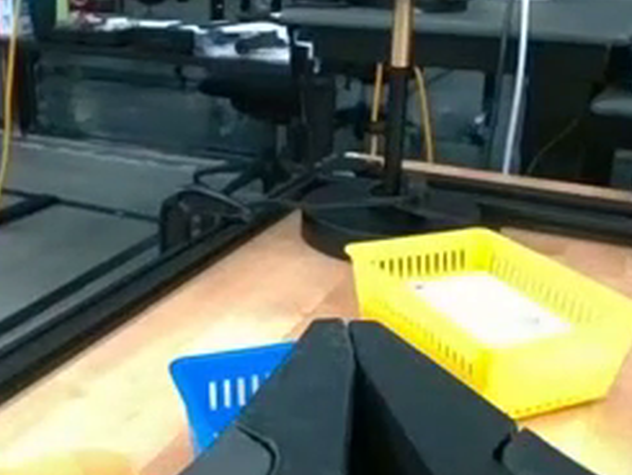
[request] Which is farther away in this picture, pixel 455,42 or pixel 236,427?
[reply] Ranking pixel 455,42 and pixel 236,427 by depth, the farther comes out as pixel 455,42.
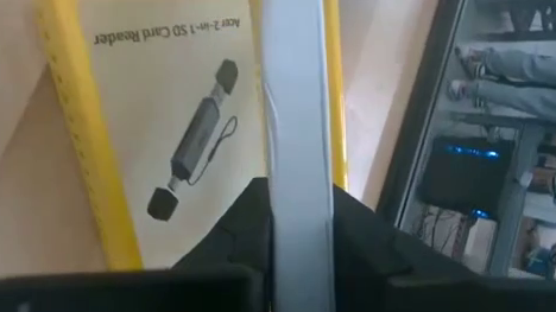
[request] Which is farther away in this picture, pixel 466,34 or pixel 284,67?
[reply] Ranking pixel 466,34 and pixel 284,67 by depth, the farther comes out as pixel 466,34.
